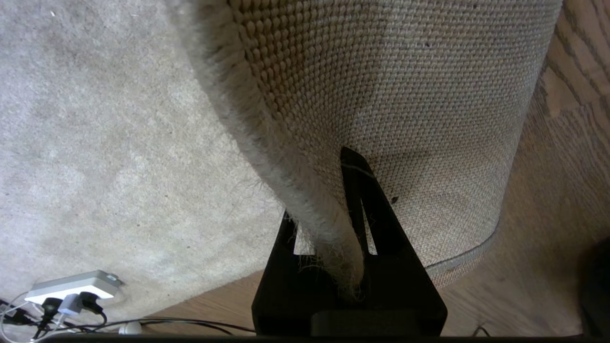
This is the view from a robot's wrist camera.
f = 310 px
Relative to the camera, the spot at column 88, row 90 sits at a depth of 0.29 m.
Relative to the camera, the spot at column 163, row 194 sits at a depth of 0.40 m.
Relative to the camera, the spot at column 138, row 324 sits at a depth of 0.77 m.
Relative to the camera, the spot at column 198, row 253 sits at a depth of 0.52 m.
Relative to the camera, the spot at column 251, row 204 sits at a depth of 0.42 m.
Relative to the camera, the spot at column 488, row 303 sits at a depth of 0.68 m.
